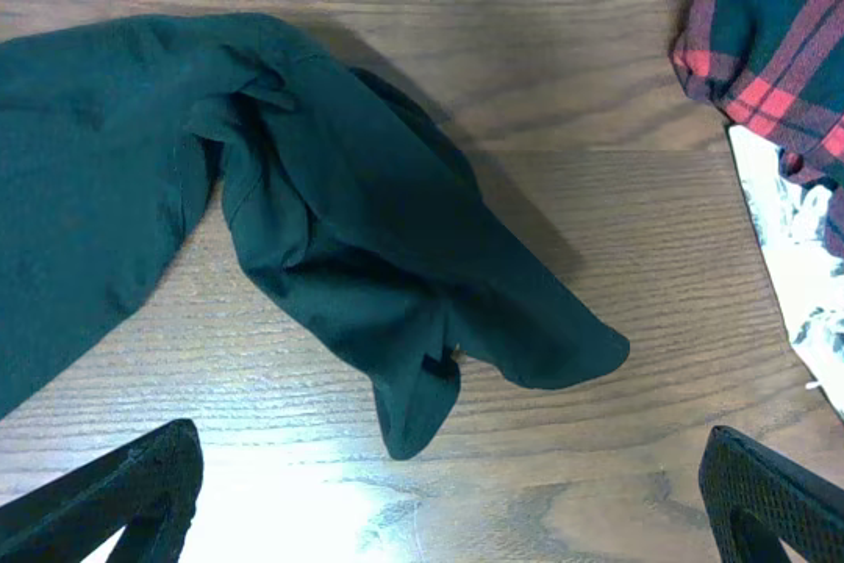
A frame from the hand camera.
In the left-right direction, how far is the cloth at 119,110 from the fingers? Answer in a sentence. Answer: In the left-right direction, the cloth at 119,110 is displaced from the claw by 0.162 m left.
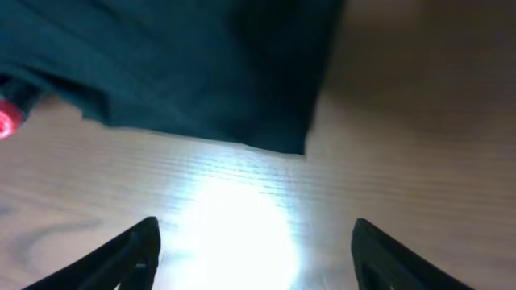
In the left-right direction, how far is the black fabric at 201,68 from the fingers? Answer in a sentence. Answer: In the left-right direction, the black fabric at 201,68 is displaced from the claw by 0.035 m left.
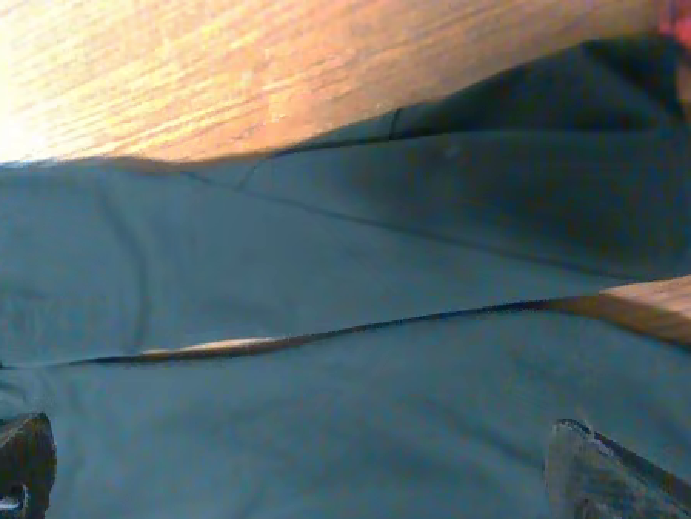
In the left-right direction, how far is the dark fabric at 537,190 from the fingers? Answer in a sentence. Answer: In the left-right direction, the dark fabric at 537,190 is displaced from the claw by 0.086 m right.
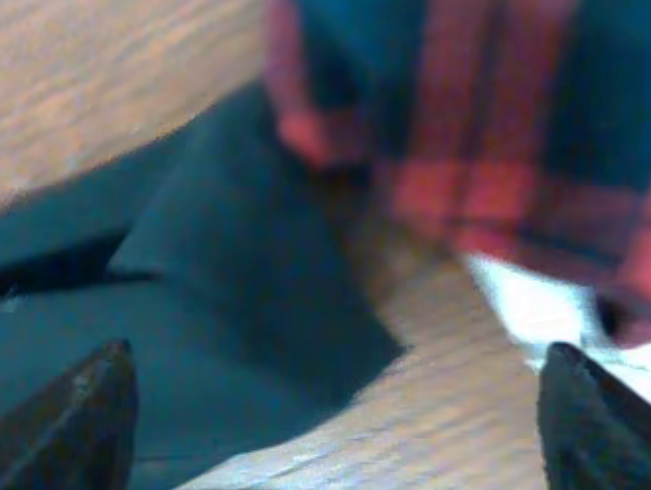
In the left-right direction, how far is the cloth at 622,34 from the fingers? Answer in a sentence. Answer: In the left-right direction, the cloth at 622,34 is displaced from the claw by 0.051 m right.
